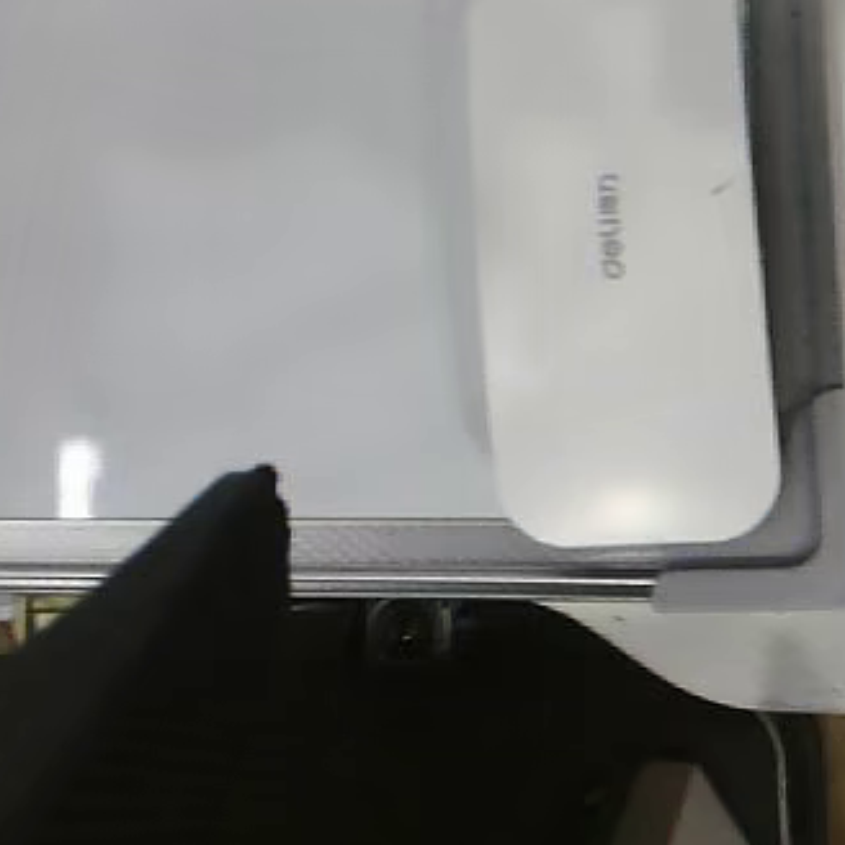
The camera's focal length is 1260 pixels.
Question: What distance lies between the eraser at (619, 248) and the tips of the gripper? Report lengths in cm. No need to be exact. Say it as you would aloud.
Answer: sixteen centimetres

